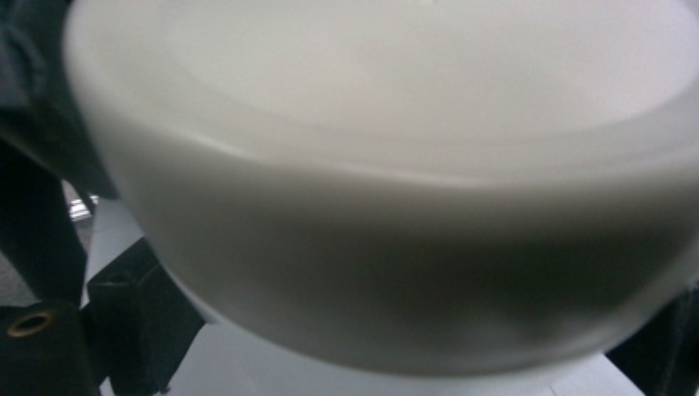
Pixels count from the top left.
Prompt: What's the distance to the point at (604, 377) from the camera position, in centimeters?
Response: 15.3

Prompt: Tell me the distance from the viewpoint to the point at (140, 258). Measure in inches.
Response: 2.6

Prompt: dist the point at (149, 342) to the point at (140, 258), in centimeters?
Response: 1.5

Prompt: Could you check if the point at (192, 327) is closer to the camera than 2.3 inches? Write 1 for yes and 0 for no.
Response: 0

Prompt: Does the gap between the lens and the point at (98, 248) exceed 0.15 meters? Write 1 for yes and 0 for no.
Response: 1

